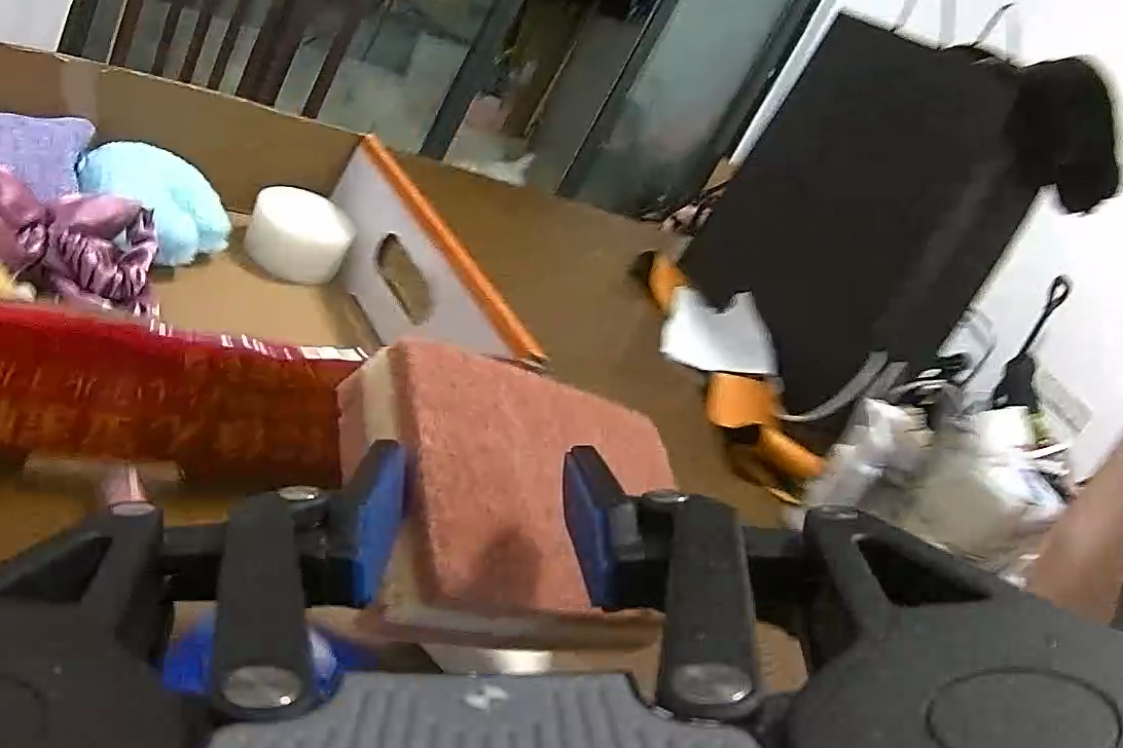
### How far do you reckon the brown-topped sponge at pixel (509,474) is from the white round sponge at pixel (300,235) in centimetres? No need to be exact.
Somewhere around 27 centimetres.

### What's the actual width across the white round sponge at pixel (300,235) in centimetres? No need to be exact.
Close to 6 centimetres.

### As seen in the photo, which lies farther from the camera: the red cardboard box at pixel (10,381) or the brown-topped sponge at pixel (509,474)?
It would be the red cardboard box.

